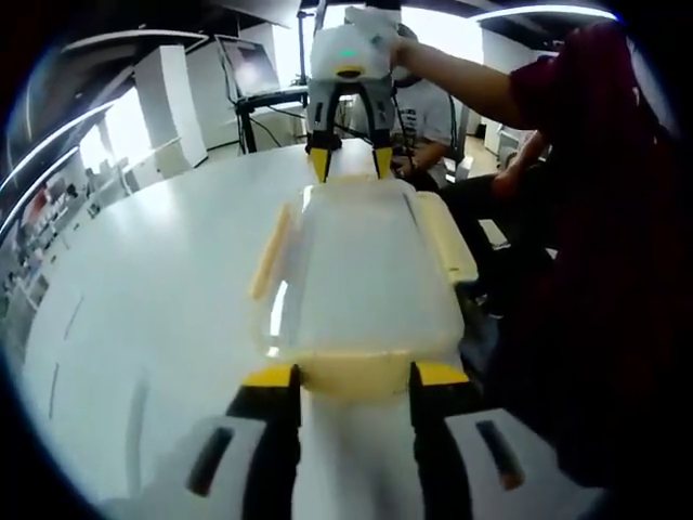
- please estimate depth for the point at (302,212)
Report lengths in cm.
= 22.7
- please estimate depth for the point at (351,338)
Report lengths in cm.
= 12.1
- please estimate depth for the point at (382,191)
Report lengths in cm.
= 24.0
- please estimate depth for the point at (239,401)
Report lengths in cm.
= 6.9
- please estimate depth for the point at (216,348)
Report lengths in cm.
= 14.8
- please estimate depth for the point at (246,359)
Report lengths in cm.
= 14.3
